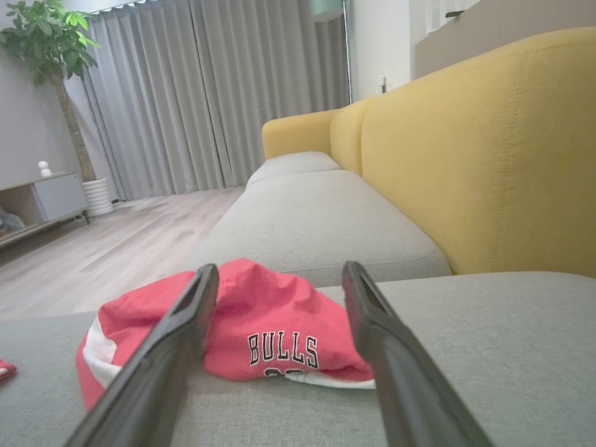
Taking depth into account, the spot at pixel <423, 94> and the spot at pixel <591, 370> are 69.8 cm apart.
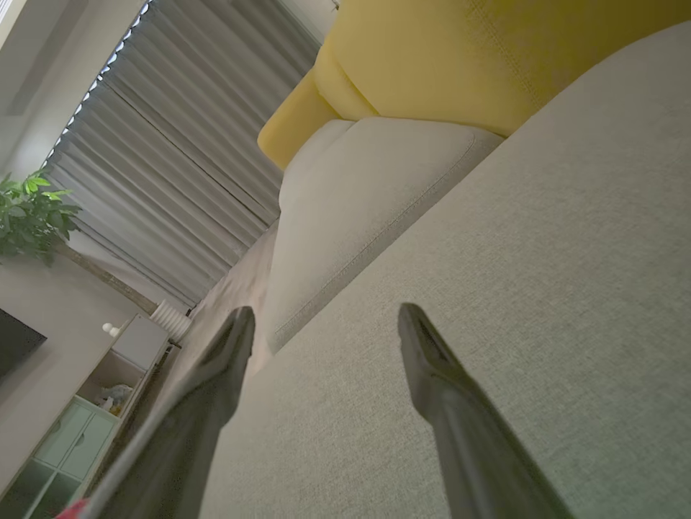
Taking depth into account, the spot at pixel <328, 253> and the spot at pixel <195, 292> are 366.9 cm apart.
